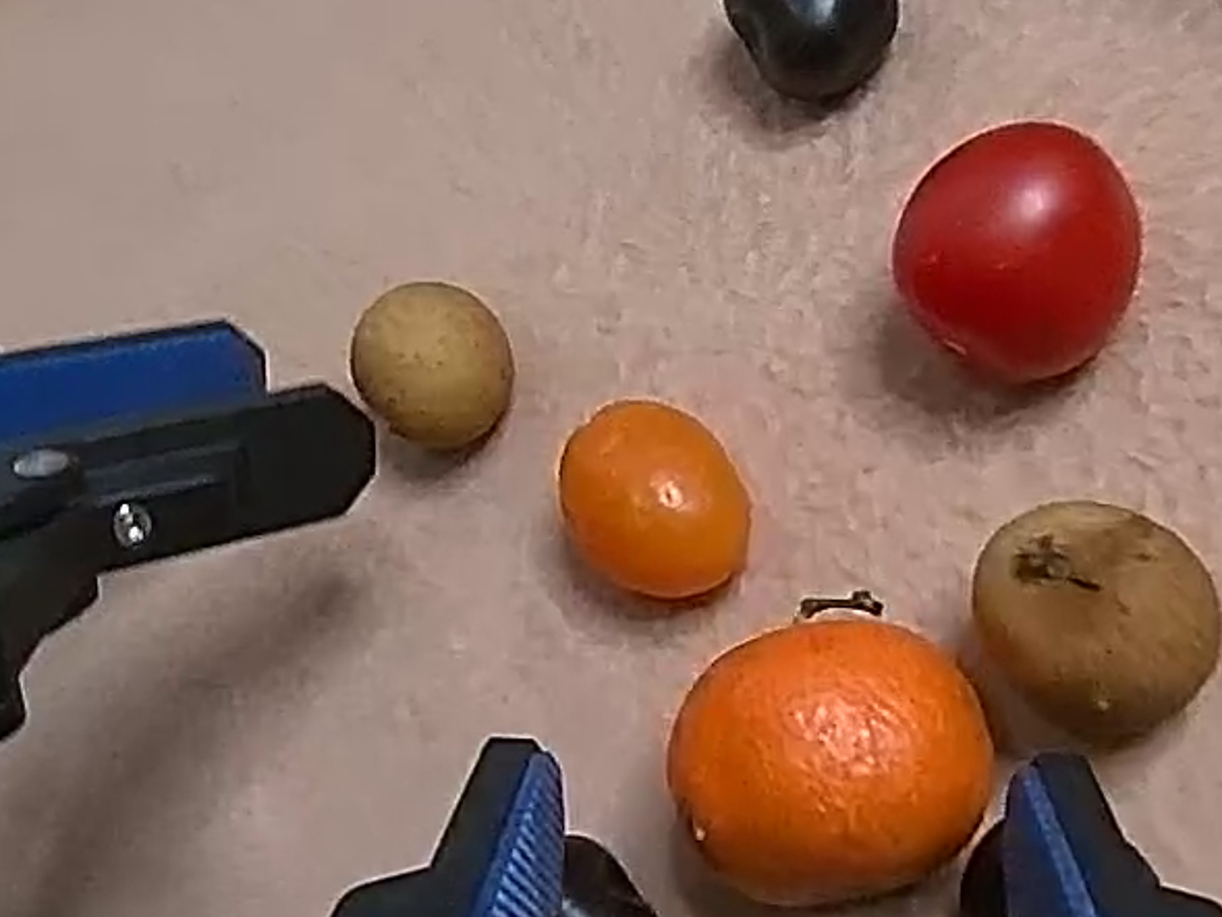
Question: In a Ken Burns effect going from the tangerine near (837, 743) to the red tomato near (1021, 229), does the view drift left or right?
Answer: Right

Question: If the column index for the tangerine near (837, 743) were accidentally copied from the red tomato near (1021, 229), would it be too small or too large, with columns numbered left to right?
Answer: Too large

